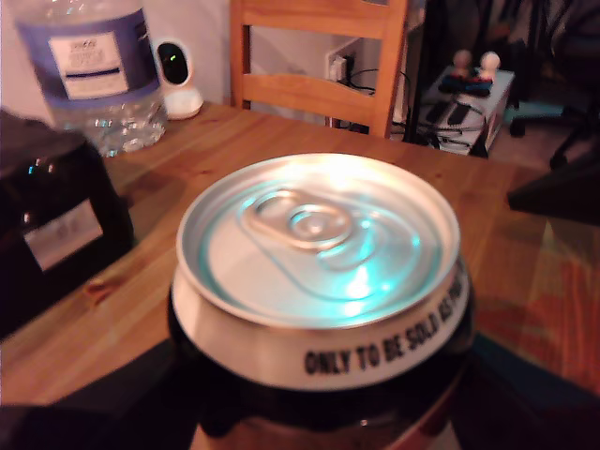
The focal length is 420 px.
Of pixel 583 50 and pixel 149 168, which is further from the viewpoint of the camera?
pixel 583 50

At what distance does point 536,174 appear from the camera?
0.529 meters

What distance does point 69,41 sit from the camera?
1.602 feet

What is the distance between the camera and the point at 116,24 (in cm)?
50.6

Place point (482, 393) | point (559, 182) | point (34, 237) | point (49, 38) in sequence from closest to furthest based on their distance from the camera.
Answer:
point (482, 393) < point (559, 182) < point (34, 237) < point (49, 38)

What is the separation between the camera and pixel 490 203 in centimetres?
48.3

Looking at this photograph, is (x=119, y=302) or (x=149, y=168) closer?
(x=119, y=302)

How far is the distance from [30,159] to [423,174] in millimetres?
417

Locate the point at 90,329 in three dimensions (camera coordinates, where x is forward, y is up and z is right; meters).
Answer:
(0.353, -0.082, -0.178)

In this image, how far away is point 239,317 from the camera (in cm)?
7.0

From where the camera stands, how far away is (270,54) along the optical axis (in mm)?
1015

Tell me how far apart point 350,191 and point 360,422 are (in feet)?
0.167

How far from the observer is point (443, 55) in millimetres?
2226

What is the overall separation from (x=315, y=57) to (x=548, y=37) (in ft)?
5.517

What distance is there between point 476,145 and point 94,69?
1.207 metres

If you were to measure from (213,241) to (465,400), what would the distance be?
7.1 centimetres

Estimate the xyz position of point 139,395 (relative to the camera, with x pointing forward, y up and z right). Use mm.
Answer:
(85, -33, -33)

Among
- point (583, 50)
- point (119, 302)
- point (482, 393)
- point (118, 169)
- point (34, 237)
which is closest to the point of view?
point (482, 393)

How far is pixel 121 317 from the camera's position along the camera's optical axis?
362 millimetres

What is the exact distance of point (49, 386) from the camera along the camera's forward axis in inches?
12.22

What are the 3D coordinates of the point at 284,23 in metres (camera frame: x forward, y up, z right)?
(0.718, 0.348, -0.037)

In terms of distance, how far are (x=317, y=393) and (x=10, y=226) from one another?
344 mm
